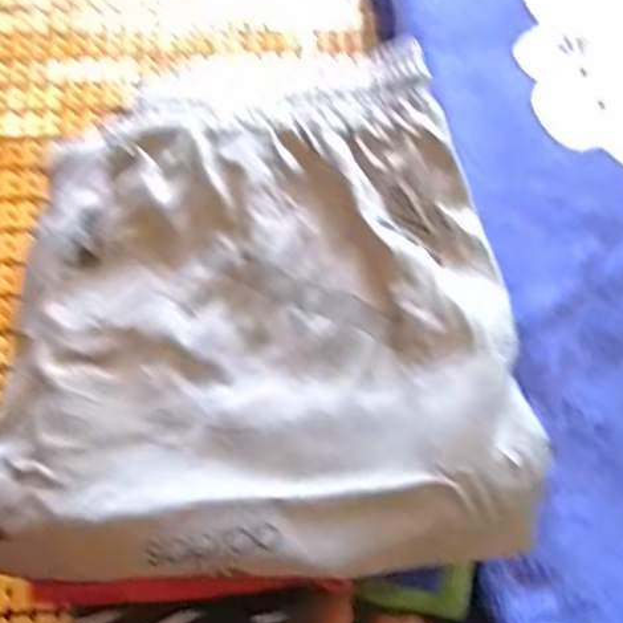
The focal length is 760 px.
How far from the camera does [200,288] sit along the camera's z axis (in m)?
0.353

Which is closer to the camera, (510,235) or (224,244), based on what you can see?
(224,244)

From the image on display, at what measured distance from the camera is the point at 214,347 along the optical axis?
1.109 ft

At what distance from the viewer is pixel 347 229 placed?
36.1cm

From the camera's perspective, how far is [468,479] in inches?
12.02

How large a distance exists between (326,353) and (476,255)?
90 mm

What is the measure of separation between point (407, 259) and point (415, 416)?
72 mm

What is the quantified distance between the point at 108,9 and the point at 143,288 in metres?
0.574

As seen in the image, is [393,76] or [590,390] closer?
[393,76]

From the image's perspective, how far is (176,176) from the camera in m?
0.371

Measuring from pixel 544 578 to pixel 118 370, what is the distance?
335mm

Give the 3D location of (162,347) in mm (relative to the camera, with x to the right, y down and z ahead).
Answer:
(-66, 16, 335)

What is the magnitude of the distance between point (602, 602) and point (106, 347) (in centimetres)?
38.3

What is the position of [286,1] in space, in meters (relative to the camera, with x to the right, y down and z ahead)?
(-0.027, -0.328, 0.847)

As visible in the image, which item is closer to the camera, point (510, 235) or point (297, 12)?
point (510, 235)

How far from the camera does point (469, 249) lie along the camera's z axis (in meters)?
0.368

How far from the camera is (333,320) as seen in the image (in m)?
0.341

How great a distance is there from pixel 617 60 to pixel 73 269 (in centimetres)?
59.5

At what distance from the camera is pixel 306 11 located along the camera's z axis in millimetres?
845

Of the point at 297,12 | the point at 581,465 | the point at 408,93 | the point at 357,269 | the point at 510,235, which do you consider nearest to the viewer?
the point at 357,269

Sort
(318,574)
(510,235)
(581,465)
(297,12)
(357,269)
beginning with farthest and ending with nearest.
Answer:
(297,12), (510,235), (581,465), (357,269), (318,574)

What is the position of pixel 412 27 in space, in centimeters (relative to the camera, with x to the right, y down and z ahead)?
(9.1, -25.6, 72.4)

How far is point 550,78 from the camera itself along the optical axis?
72.3 centimetres
